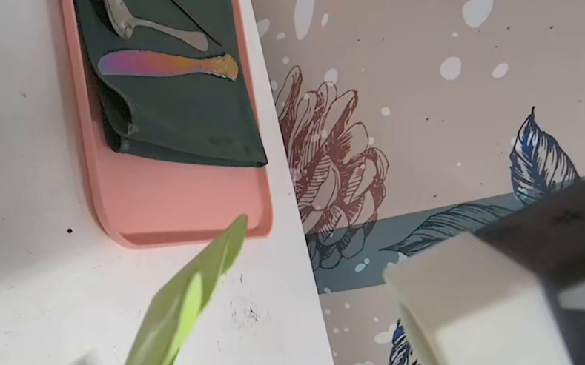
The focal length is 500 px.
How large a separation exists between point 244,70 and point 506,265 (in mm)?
501

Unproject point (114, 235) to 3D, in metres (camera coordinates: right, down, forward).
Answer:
(-0.121, 0.033, 0.322)

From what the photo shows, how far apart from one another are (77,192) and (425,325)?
27.3 cm

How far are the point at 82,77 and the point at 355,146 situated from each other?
45.2 centimetres

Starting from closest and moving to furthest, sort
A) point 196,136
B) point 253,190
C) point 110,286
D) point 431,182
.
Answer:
point 110,286 < point 196,136 < point 253,190 < point 431,182

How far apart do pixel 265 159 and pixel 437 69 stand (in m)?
0.256

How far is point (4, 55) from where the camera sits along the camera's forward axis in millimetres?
284

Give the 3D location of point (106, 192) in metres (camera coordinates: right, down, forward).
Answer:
(-0.128, 0.006, 0.330)

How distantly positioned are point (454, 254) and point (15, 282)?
0.235m

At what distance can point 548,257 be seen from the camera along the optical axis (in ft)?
0.320

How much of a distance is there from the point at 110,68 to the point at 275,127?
305 millimetres

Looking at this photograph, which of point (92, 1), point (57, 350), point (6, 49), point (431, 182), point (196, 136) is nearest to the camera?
point (57, 350)

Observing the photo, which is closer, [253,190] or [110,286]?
[110,286]

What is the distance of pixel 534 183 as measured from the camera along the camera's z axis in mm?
656

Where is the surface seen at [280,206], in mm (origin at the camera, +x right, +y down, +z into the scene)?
(-18, 30, 616)

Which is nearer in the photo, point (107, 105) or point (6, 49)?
point (6, 49)

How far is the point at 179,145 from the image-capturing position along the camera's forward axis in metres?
0.412

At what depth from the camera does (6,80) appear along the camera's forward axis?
0.281 metres

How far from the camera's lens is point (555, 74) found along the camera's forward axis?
2.097ft

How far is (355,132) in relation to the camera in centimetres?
71.9

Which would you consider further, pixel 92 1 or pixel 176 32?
pixel 176 32

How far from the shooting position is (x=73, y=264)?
0.293m

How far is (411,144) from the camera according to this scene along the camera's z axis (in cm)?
69.7
